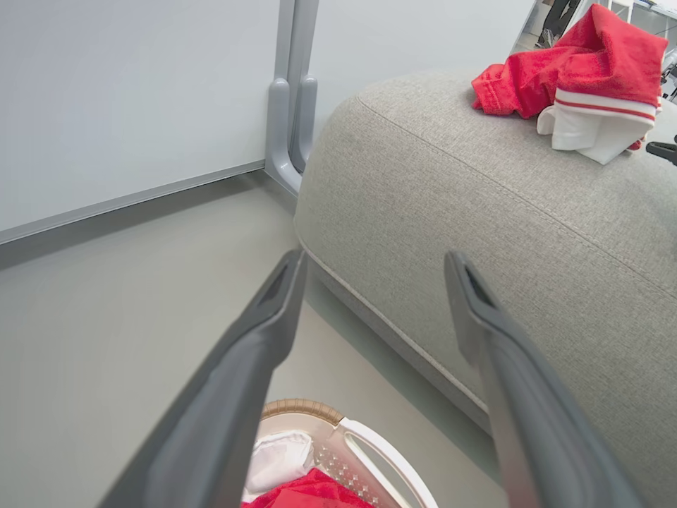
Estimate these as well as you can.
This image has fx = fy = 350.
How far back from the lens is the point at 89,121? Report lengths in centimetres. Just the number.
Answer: 44.4
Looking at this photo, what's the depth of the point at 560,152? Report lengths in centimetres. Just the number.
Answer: 31.6
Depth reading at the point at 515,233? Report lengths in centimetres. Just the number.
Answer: 28.6
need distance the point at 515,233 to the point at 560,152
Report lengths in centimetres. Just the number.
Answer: 10.9
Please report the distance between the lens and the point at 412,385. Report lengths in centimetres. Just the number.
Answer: 49.9
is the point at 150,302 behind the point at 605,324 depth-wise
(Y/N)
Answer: Y
